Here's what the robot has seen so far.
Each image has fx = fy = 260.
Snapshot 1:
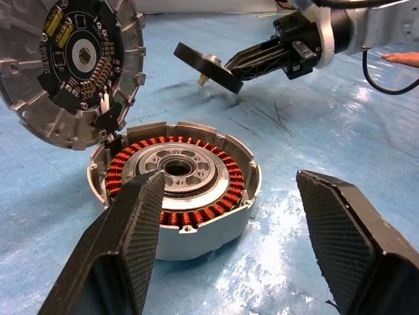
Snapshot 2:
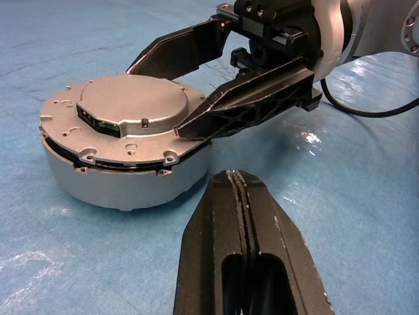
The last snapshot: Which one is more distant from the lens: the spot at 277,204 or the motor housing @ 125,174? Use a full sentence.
Of the spot at 277,204 and the motor housing @ 125,174, the more distant from the viewpoint is the motor housing @ 125,174.
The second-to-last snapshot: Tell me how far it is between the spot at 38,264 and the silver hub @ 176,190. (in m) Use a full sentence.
The 3D distance between the spot at 38,264 and the silver hub @ 176,190 comes to 0.073 metres.
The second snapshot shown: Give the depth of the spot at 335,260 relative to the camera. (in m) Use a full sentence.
The spot at 335,260 lies at roughly 0.131 metres from the camera.
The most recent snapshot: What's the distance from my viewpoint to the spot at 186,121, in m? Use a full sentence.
The spot at 186,121 lies at roughly 0.118 metres from the camera.
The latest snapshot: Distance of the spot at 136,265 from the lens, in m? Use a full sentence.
The estimated depth of the spot at 136,265 from the camera is 0.115 metres.
